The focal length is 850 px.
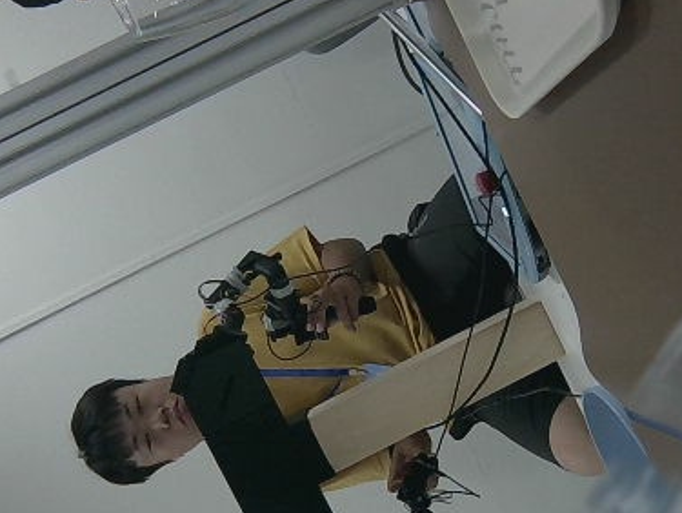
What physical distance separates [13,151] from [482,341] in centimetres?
79.1

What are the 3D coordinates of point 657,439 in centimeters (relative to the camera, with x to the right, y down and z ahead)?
(23.5, 13.5, 60.9)

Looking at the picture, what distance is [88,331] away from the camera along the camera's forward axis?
2.565 m

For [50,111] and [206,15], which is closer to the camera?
[206,15]

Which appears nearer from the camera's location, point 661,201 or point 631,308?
point 661,201

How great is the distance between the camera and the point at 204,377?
49.28 inches

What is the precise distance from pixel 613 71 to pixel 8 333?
2447 mm

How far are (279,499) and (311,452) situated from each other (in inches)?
3.39

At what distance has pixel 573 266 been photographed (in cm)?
61.1

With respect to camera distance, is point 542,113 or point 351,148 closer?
point 542,113

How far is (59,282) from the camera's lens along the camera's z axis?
257.4 cm

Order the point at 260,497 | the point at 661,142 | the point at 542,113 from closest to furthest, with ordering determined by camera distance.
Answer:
the point at 661,142 → the point at 542,113 → the point at 260,497

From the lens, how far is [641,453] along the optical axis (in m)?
0.832

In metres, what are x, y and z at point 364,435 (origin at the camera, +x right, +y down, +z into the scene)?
(0.035, 0.270, 1.259)

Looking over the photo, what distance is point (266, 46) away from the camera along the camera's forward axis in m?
0.651

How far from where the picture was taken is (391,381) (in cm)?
126.4

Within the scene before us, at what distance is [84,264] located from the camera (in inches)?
101.50

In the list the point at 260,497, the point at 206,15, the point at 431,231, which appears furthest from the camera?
the point at 431,231

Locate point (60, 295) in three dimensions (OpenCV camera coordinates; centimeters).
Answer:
(-83.7, 11.9, 257.0)

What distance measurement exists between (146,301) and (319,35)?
6.635ft

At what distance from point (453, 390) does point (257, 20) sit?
752mm

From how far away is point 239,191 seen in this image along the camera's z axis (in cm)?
259.9

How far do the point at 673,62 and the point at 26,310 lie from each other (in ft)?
8.139
